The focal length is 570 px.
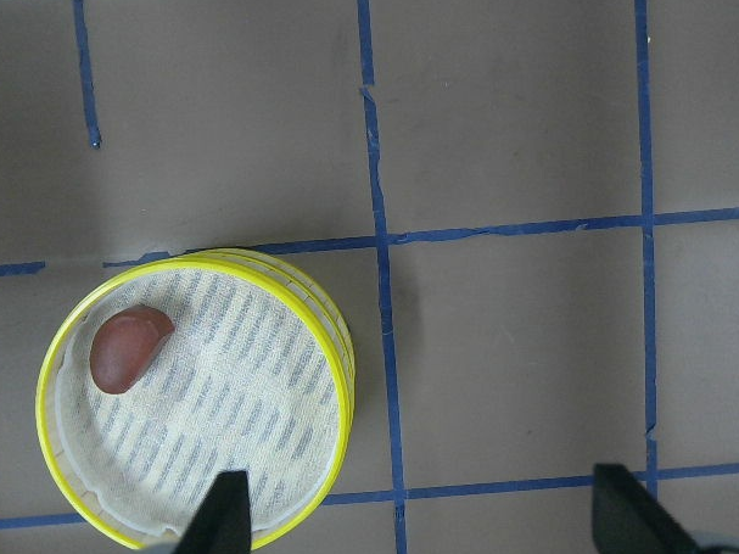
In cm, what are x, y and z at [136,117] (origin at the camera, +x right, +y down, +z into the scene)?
(-20.1, -13.8, 49.2)

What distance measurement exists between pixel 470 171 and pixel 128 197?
0.301 metres

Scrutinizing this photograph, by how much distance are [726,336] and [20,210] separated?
643 mm

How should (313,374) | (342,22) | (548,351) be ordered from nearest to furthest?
(313,374) → (342,22) → (548,351)

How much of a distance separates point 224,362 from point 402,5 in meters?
0.329

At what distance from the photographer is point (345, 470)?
1.729ft

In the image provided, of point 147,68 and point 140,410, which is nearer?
point 140,410

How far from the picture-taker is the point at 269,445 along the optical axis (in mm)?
433

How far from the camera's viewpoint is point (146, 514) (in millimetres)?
429

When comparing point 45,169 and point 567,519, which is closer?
point 45,169

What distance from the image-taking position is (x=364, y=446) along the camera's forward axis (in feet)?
1.719

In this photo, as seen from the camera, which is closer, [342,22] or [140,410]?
[140,410]

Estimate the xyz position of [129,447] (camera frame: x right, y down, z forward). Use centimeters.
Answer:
(-18.3, 13.0, 43.5)

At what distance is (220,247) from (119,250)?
0.296ft

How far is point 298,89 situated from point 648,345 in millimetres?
386

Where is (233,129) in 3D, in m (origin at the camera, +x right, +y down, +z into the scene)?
(-0.118, -0.128, 0.493)

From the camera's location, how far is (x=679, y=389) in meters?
0.515

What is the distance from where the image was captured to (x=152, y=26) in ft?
1.585

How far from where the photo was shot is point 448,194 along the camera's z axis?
0.497 metres

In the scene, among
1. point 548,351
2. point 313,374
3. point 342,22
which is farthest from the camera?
point 548,351

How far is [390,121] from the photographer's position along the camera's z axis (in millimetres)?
490

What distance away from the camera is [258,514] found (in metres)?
0.429

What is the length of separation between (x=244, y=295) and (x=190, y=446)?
0.409 feet
